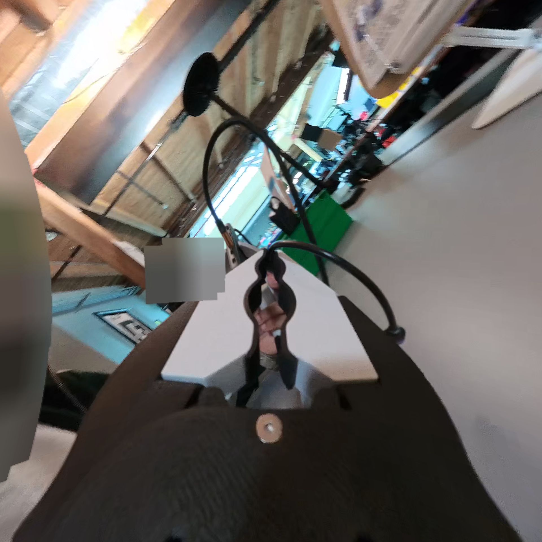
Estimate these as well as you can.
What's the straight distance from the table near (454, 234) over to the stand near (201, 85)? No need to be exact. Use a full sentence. From the table near (454, 234) to the stand near (201, 85) it is 2.00 m.
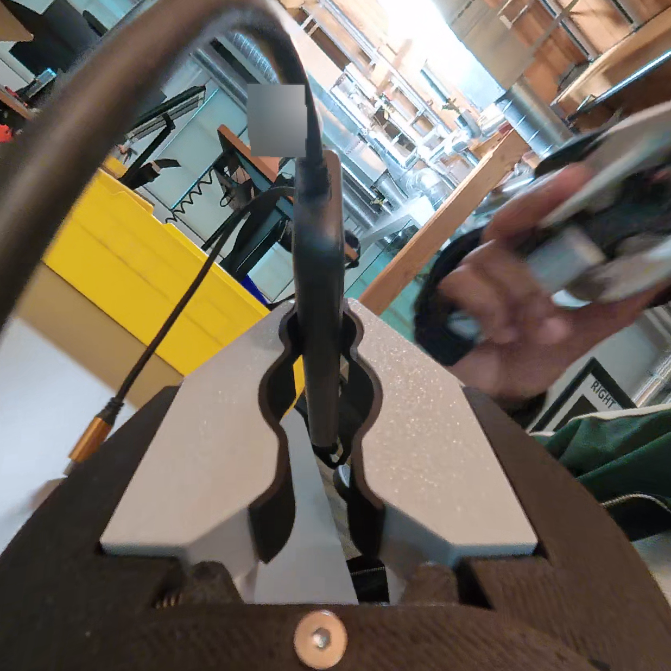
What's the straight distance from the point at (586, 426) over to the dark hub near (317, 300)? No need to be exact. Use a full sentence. From the point at (586, 426) to the dark hub near (317, 300) it is 0.42 m.
